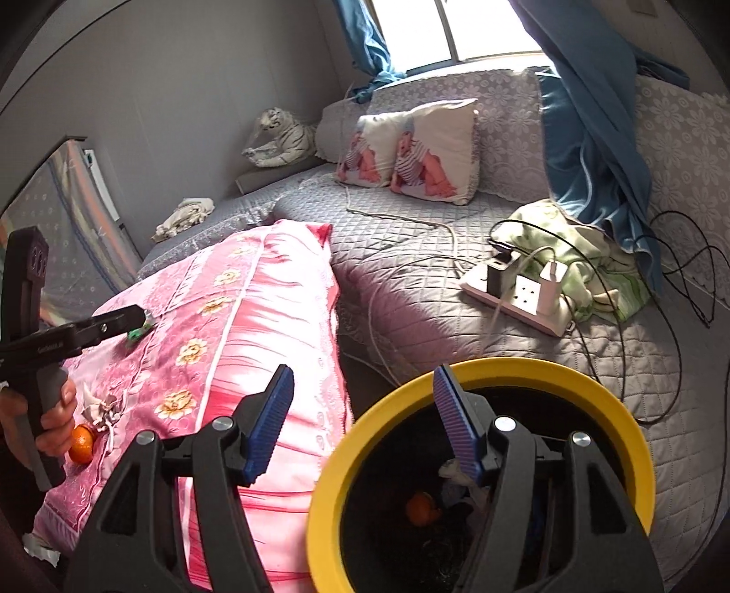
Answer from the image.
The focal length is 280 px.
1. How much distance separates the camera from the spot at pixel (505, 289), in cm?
39.6 cm
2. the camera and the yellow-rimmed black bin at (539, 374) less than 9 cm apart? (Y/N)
N
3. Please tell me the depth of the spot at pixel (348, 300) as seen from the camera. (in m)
0.683 m
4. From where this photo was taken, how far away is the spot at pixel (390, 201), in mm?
964 mm
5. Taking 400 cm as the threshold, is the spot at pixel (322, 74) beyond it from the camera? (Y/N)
N
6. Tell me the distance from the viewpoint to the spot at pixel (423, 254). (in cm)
58.6 cm
